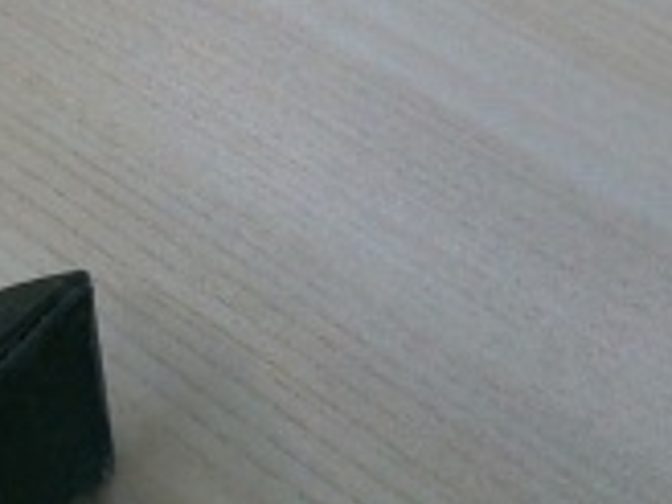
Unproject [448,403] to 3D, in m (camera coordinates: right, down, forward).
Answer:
(0.016, 0.020, 0.120)

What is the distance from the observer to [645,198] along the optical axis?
0.128 m

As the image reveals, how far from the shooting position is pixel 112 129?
146mm

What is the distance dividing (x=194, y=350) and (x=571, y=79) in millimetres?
71

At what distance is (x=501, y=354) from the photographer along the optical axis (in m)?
0.121

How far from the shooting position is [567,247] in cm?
12.7

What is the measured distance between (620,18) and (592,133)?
0.077ft

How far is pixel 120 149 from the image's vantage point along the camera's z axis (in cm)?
14.4

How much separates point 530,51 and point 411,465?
6.9 centimetres

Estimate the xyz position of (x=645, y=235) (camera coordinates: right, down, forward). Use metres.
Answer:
(0.045, -0.002, 0.126)

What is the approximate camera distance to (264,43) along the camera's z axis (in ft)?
0.492

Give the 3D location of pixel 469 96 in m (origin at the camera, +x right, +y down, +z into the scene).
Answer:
(0.021, -0.025, 0.140)

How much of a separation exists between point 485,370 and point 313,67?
5.8cm

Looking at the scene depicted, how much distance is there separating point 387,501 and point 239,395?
25mm

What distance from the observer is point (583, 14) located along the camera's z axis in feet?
0.474

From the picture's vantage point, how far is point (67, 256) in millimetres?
138

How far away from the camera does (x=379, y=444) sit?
11.9 cm

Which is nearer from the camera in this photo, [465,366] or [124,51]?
[465,366]

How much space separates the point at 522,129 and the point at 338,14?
0.038m
